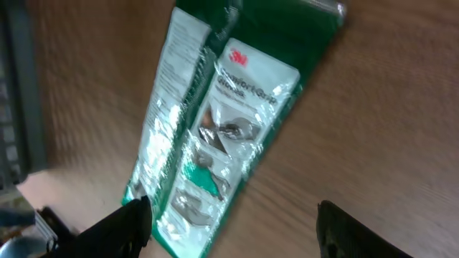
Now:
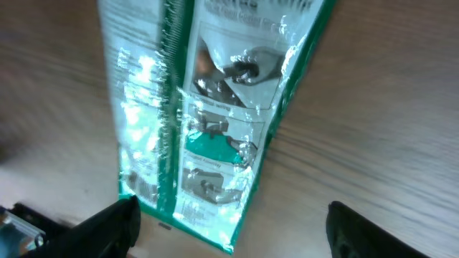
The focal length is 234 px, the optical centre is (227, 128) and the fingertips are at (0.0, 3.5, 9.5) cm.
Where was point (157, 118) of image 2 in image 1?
[169, 146]
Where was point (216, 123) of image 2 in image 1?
[205, 159]
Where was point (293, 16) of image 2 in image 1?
[266, 107]
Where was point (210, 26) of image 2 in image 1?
[216, 98]
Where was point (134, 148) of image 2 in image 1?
[146, 163]
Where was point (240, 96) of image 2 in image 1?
[224, 145]
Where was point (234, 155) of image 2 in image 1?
[213, 187]
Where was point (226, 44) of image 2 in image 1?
[223, 111]
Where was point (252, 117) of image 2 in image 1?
[230, 162]
